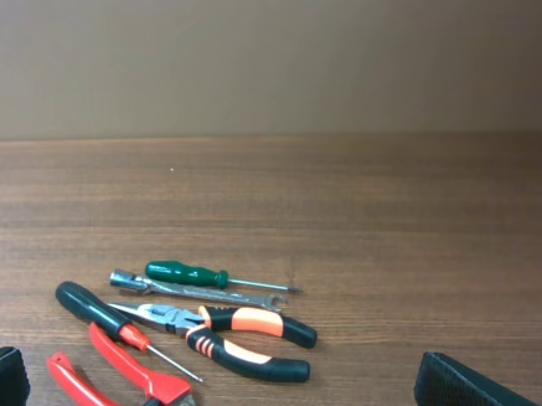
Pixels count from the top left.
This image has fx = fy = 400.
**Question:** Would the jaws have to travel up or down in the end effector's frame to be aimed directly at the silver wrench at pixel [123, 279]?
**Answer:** down

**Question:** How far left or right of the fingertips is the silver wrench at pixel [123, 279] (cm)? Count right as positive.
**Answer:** -8.4

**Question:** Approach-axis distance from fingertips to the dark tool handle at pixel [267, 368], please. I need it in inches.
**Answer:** 5.2

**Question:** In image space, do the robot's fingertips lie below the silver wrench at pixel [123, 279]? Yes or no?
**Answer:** yes

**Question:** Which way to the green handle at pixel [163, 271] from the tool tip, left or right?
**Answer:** left

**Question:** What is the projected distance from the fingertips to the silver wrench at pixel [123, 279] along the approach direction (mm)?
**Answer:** 219

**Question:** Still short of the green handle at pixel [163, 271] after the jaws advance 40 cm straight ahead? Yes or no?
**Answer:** no

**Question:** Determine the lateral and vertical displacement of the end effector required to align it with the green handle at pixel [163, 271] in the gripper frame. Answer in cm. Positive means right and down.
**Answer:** -5.1, 11.0

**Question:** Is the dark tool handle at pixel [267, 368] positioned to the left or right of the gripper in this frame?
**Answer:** right

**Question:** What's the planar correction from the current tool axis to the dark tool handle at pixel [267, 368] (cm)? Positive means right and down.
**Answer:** 3.0, 13.0

